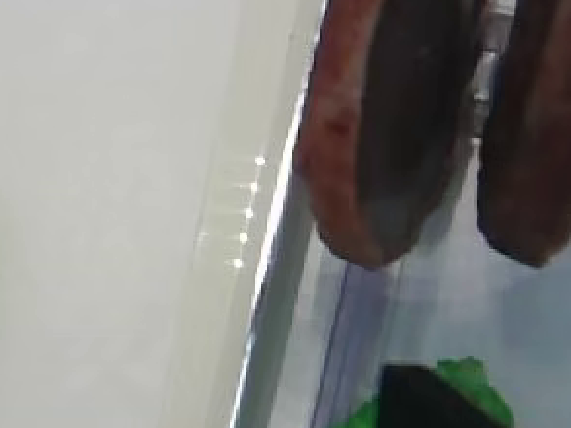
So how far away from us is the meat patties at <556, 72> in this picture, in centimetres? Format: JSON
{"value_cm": 17.9}

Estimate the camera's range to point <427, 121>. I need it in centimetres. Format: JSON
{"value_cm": 22.6}

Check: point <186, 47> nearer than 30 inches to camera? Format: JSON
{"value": true}

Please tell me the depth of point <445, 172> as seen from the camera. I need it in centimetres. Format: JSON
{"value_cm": 24.8}

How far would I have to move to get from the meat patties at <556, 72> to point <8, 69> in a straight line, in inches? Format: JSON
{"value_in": 6.6}

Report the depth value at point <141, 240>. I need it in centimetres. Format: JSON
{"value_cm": 27.9}

